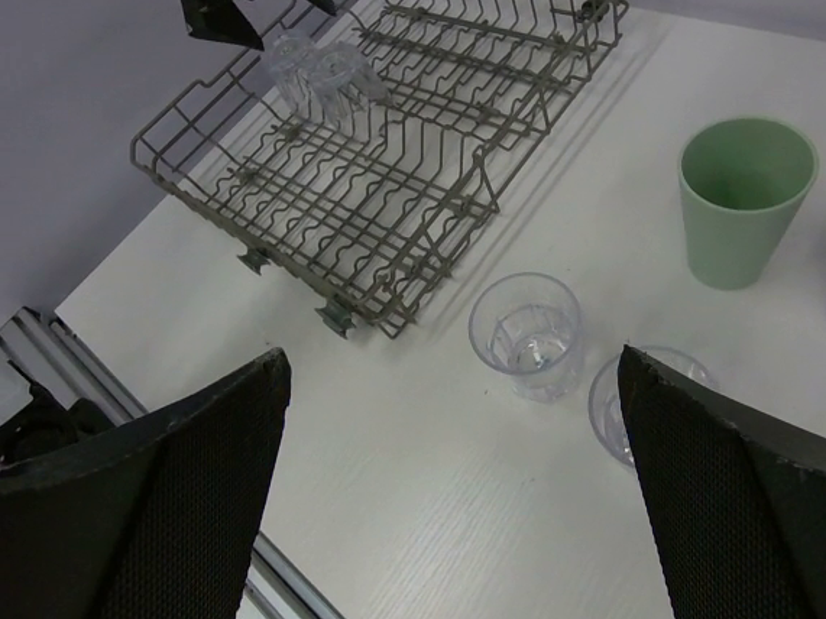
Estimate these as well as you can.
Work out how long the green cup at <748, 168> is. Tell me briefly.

around 13.0 cm

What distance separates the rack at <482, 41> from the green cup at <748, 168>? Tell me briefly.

It comes to 41.5 cm.

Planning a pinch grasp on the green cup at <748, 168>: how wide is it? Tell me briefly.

8.2 cm or so.

